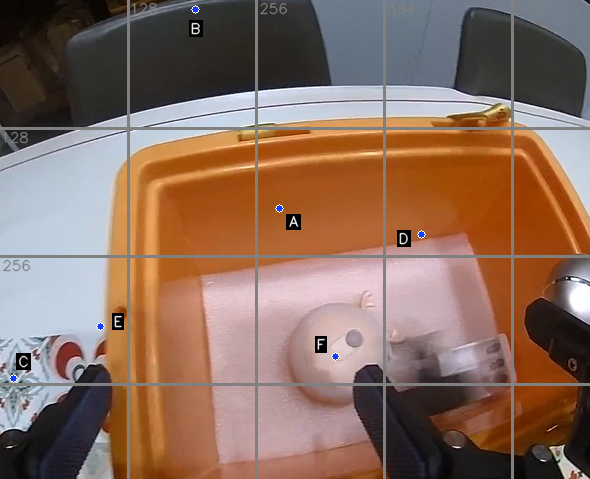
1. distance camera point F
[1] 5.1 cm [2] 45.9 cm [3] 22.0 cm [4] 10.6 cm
3
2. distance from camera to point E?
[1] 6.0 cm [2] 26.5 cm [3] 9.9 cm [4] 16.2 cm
2
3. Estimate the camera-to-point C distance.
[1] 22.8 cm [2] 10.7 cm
1
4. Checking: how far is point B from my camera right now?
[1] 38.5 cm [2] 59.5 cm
1
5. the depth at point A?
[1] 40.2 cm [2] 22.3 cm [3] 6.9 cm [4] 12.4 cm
2
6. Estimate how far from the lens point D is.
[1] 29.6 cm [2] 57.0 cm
1
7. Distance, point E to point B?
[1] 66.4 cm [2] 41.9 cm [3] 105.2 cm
2
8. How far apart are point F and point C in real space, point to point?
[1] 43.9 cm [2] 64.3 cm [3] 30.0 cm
3
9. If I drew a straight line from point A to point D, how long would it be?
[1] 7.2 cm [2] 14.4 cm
2
